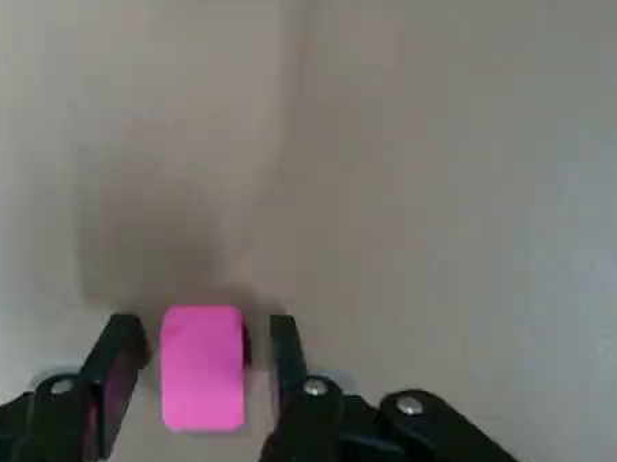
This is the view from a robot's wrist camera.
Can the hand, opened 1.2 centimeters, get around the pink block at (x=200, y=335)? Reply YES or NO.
NO
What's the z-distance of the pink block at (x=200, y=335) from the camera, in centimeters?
14.7 centimeters
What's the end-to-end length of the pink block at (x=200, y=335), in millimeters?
34 millimeters
